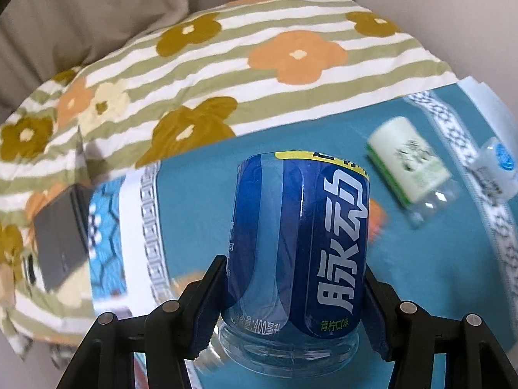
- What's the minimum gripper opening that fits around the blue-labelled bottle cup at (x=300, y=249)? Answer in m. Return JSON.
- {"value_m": 0.055}
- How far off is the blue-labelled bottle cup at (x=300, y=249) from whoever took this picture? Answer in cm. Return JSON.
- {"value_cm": 7.9}
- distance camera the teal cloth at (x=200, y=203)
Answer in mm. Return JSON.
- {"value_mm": 257}
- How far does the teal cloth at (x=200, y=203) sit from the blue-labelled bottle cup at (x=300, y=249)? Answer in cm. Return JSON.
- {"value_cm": 20.9}
